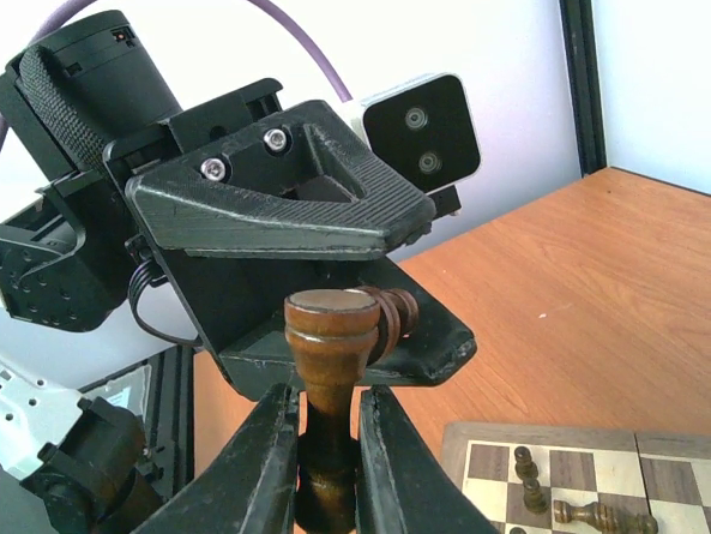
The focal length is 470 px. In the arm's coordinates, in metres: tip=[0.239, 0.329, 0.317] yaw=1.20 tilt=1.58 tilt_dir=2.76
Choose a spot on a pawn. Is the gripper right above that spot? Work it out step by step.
Pawn: pixel (536, 503)
Where the gripper would land: (334, 403)
Error right in the picture ≈ 0.059 m
Error up in the picture ≈ 0.136 m, after correcting for the viewing angle (in raw pixels, the point is below the landing spot)
Picture right, in the arm's axes = (cos(yaw), sin(yaw)) = (cos(1.20), sin(1.20)) = (0.362, 0.932)
Picture up, in the arm's axes = (-sin(yaw), cos(yaw)) = (-0.932, 0.362)
Move = error right · picture right + error up · picture up = 0.059 · (0.362, 0.932) + 0.136 · (-0.932, 0.362) = (-0.105, 0.104) m
New position = tip + move = (0.239, 0.329) + (-0.105, 0.104) = (0.134, 0.433) m
Length of the move = √((-0.105)² + 0.104²) = 0.148 m
Lined up (within 0.02 m)? 0.148 ≥ 0.02, so no
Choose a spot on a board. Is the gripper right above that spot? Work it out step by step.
Board: pixel (637, 473)
Where the gripper would land: (334, 403)
Error right in the picture ≈ 0.132 m
Error up in the picture ≈ 0.148 m, after correcting for the viewing angle (in raw pixels, the point is below the landing spot)
Picture right, in the arm's axes = (cos(yaw), sin(yaw)) = (cos(1.20), sin(1.20)) = (0.362, 0.932)
Picture up, in the arm's axes = (-sin(yaw), cos(yaw)) = (-0.932, 0.362)
Move = error right · picture right + error up · picture up = 0.132 · (0.362, 0.932) + 0.148 · (-0.932, 0.362) = (-0.090, 0.177) m
New position = tip + move = (0.239, 0.329) + (-0.090, 0.177) = (0.149, 0.506) m
Length of the move = √((-0.090)² + 0.177²) = 0.199 m
Lined up (within 0.02 m)? 0.199 ≥ 0.02, so no
